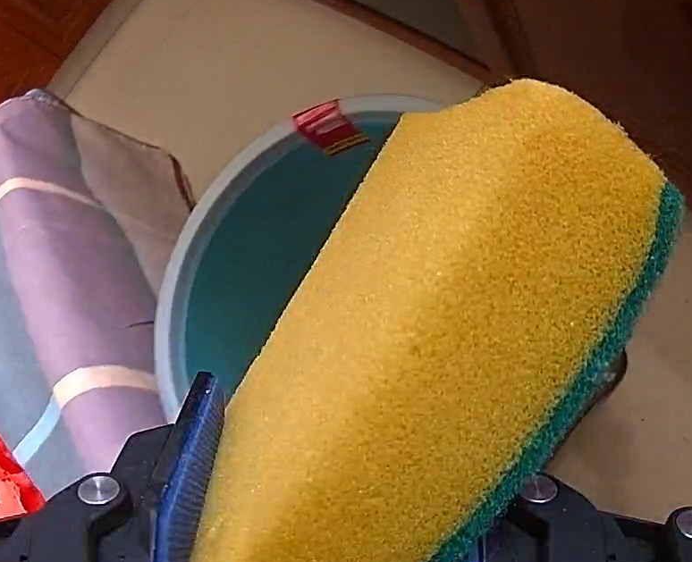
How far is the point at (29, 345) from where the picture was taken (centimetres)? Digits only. 29.9
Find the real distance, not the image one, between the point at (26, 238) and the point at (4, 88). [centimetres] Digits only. 119.9
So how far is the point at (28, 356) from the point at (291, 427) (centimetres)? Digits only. 28.9
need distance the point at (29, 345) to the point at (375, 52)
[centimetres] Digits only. 74.7
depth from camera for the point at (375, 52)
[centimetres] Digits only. 86.4
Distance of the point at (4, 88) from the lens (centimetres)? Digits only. 120.1
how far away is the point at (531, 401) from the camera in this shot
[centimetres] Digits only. 6.7
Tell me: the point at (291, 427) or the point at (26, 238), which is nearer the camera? point at (291, 427)
